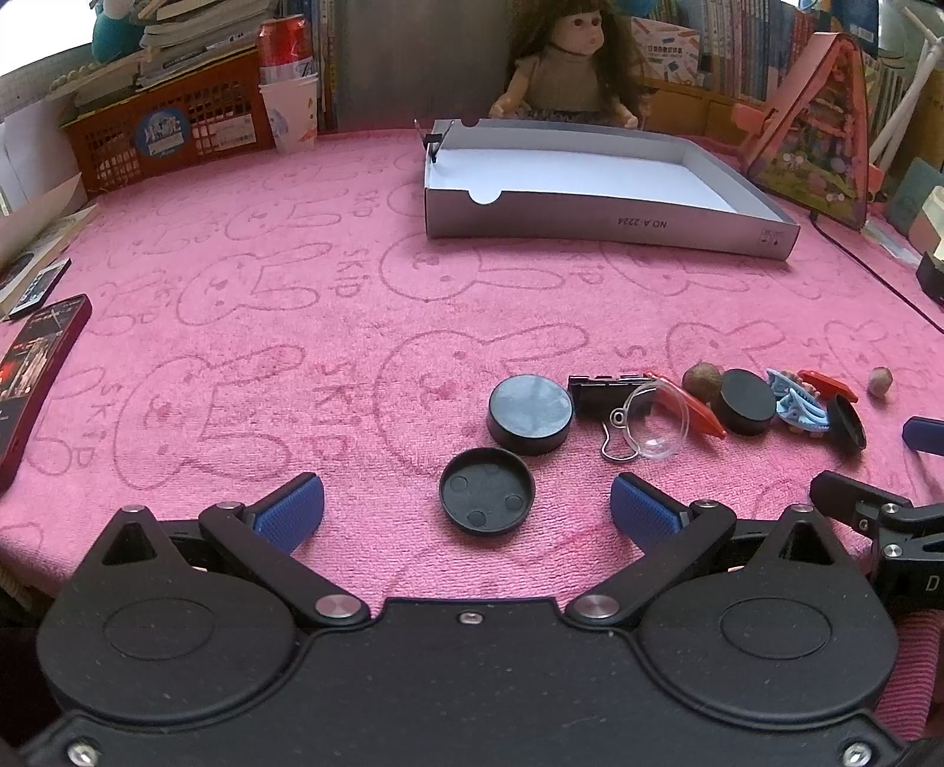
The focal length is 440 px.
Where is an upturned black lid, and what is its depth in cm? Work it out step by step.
Pixel: (487, 491)
Opposite edges: (439, 491), (534, 491)
Size in the image = 534 - 439 = 95 px
Actual size ≈ 3.4 cm
Distance = focal length × actual size / size in the image = 440 × 3.4 / 95 = 15.7 cm
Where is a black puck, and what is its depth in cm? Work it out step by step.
Pixel: (530, 415)
Opposite edges: (487, 415), (573, 415)
Size in the image = 573 - 487 = 86 px
Actual size ≈ 3.4 cm
Distance = focal length × actual size / size in the image = 440 × 3.4 / 86 = 17.4 cm
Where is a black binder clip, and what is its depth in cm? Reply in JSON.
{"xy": [602, 391], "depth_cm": 17.4}
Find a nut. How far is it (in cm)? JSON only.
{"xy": [702, 378], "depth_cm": 17.5}
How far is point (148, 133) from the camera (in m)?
0.456
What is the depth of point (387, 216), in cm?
31.6
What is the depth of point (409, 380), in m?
0.196
